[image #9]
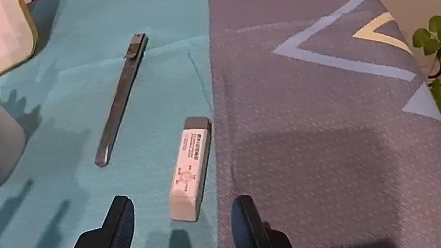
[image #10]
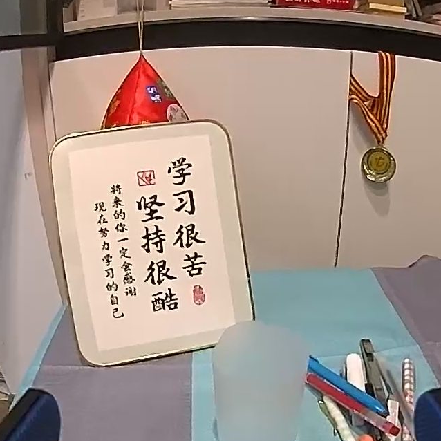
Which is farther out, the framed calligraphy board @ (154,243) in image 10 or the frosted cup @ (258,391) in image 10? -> The framed calligraphy board, I'd say.
